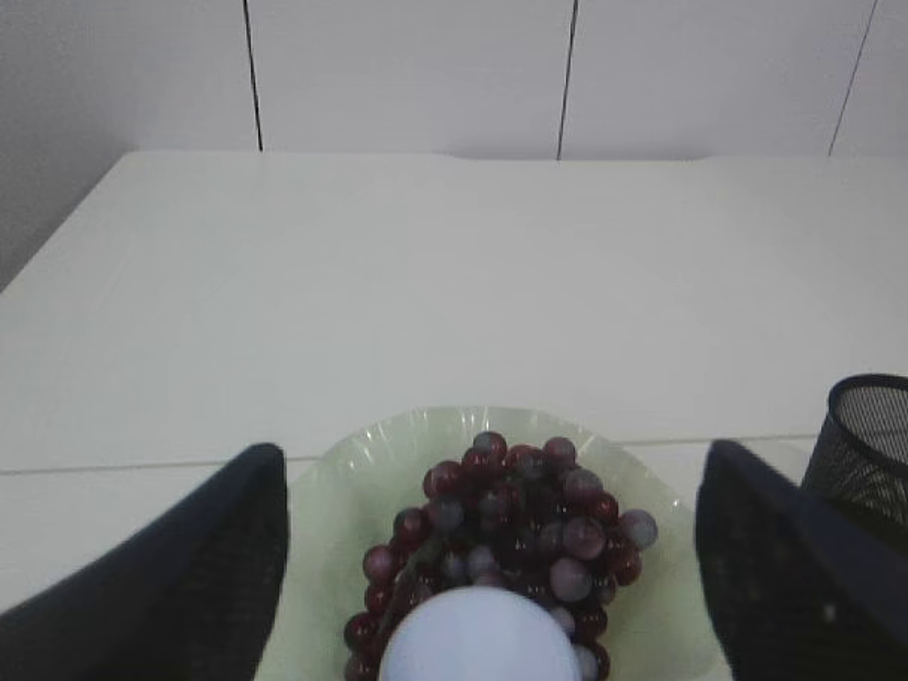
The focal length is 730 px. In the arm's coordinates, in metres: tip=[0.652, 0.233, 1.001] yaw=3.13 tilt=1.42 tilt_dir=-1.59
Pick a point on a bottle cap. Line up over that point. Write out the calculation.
Bottle cap: pixel (483, 638)
Going straight down, the gripper lands at: (472, 662)
Error right in the picture ≈ 0.002 m
Error up in the picture ≈ 0.005 m
Picture right, in the arm's axes = (cos(yaw), sin(yaw)) = (cos(3.13), sin(3.13)) = (-1.000, 0.012)
Picture up, in the arm's axes = (-sin(yaw), cos(yaw)) = (-0.012, -1.000)
Move = error right × picture right + error up × picture up = 0.002 × (-1.000, 0.012) + 0.005 × (-0.012, -1.000) = (-0.002, -0.005) m
Target = tip + move = (0.652, 0.233) + (-0.002, -0.005) = (0.650, 0.228) m
Length of the move = √((-0.002)² + (-0.005)²) = 0.005 m
Lined up before moving (within 0.02 m)? 0.005 < 0.02, so yes
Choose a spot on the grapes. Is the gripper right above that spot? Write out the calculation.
Grapes: pixel (514, 526)
Going straight down, the gripper lands at: (472, 662)
Error right in the picture ≈ 0.028 m
Error up in the picture ≈ 0.165 m
Picture right, in the arm's axes = (cos(yaw), sin(yaw)) = (cos(3.13), sin(3.13)) = (-1.000, 0.012)
Picture up, in the arm's axes = (-sin(yaw), cos(yaw)) = (-0.012, -1.000)
Move = error right × picture right + error up × picture up = 0.028 × (-1.000, 0.012) + 0.165 × (-0.012, -1.000) = (-0.030, -0.165) m
Target = tip + move = (0.652, 0.233) + (-0.030, -0.165) = (0.622, 0.068) m
Length of the move = √((-0.030)² + (-0.165)²) = 0.168 m
Lined up (within 0.02 m)? 0.168 ≥ 0.02, so no
